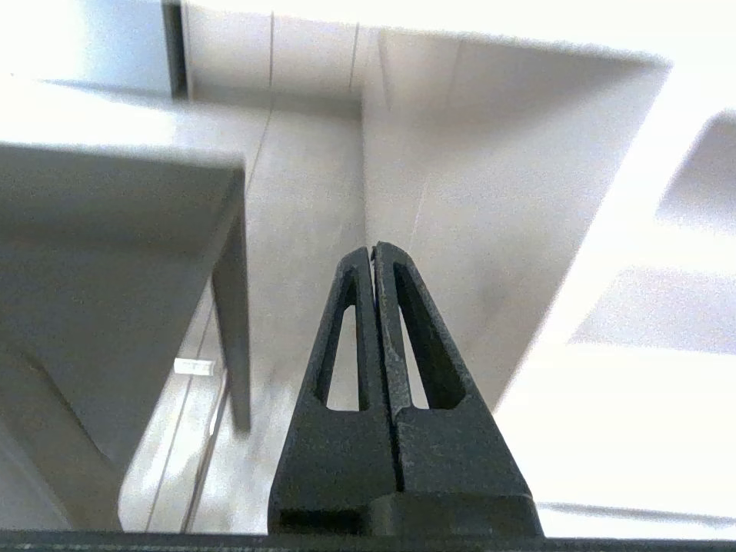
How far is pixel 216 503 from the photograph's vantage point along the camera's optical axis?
2.694 ft

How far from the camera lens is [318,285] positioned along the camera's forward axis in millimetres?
1259

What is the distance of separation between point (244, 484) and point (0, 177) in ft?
2.065

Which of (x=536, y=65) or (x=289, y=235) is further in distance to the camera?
(x=289, y=235)

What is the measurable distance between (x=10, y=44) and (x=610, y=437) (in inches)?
90.73

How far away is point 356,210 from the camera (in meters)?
1.536

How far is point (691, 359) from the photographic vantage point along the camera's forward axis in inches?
22.75

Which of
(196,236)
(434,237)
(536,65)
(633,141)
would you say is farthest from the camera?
(434,237)

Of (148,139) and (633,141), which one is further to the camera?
(148,139)

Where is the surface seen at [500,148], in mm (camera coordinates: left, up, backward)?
(-99, 95, -378)

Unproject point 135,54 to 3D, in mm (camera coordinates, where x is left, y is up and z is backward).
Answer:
(882, 842, -1822)

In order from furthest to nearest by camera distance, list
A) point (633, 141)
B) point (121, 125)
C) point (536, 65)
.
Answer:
point (121, 125)
point (536, 65)
point (633, 141)

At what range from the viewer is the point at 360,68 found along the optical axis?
1947mm

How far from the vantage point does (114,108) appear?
182.0 centimetres

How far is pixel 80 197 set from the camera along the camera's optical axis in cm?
43.9

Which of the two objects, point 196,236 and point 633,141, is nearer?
point 633,141

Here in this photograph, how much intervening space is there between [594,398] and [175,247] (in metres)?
0.429

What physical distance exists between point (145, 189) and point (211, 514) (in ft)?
1.956

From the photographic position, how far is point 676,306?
2.129 ft

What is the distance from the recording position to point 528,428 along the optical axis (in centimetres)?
47.3

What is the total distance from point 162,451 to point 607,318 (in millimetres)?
753

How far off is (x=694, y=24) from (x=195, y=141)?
1745mm

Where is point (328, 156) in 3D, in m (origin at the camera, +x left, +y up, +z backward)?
(0.141, 0.424, -1.755)
